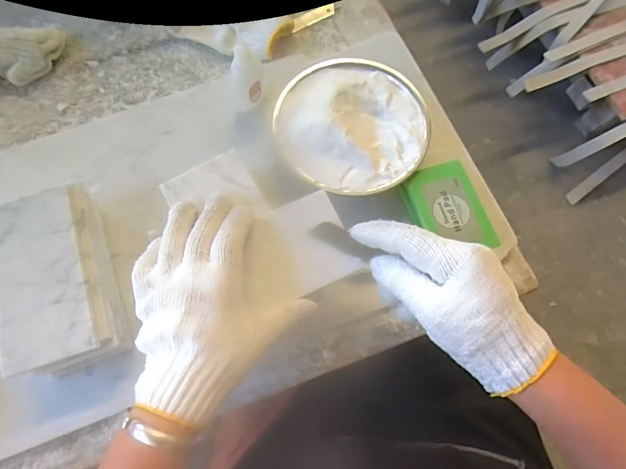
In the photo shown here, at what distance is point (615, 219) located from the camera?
1364 mm

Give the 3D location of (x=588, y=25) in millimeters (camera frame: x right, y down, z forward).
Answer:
(798, -610, 1223)

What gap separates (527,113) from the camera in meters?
1.349

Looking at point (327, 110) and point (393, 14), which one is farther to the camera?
point (393, 14)

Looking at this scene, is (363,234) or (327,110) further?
(327,110)

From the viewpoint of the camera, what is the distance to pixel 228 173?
1.172 feet

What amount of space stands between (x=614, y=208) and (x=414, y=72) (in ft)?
4.083

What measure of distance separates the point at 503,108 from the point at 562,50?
8.45 inches

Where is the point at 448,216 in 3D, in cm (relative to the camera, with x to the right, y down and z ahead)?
(12.5, -1.7, 38.3)

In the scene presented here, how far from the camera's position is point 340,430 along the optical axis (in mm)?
455

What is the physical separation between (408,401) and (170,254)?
0.319 m

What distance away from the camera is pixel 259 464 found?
16.54 inches

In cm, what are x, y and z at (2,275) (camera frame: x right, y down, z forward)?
(-26.3, 3.5, 32.2)

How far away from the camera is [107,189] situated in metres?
0.405

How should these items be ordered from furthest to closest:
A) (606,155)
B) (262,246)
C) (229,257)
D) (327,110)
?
(606,155) > (327,110) > (262,246) > (229,257)

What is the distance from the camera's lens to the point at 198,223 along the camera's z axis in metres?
0.315

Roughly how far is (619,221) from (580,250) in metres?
0.163

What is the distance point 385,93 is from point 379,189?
103 mm

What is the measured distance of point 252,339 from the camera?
0.286m

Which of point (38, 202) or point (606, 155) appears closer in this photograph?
point (38, 202)

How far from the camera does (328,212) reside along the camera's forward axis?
1.101 feet

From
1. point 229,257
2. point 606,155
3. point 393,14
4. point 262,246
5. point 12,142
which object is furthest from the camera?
point 393,14

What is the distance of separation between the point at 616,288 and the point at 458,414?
119.5cm
